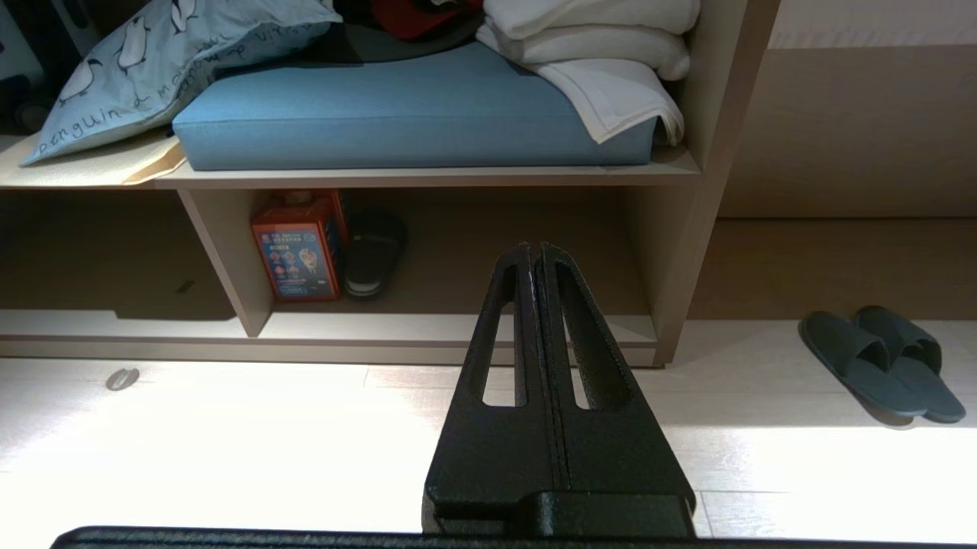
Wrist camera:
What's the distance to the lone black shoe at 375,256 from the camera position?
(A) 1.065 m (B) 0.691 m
(A)
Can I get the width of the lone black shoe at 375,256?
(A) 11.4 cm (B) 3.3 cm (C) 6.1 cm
(A)
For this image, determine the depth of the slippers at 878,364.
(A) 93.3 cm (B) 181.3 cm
(A)
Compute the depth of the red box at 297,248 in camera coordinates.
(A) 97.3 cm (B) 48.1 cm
(A)
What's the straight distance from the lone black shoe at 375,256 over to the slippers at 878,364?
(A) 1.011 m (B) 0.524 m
(A)
